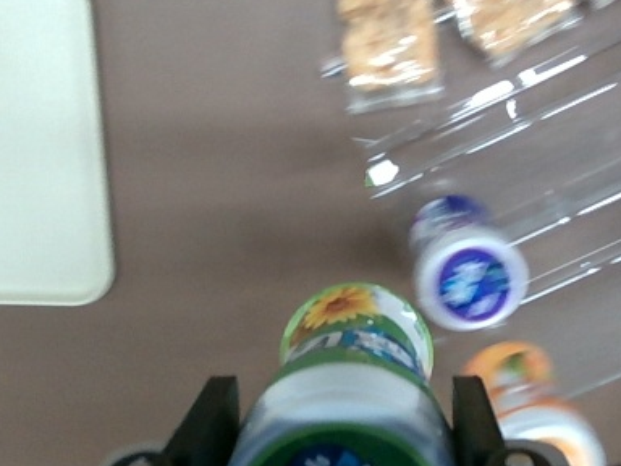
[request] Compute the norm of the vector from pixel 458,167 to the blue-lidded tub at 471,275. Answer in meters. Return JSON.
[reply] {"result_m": 0.173}
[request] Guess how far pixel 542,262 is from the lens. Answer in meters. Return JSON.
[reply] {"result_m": 0.501}
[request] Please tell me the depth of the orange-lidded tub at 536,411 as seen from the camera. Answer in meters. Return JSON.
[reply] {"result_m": 0.298}
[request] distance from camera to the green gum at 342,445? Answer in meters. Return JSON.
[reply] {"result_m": 0.134}
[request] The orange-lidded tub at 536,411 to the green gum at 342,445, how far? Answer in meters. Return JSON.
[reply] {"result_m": 0.198}
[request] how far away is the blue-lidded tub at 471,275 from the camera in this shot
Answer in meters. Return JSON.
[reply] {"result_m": 0.328}
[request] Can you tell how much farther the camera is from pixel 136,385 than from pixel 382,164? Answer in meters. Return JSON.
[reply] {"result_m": 0.086}
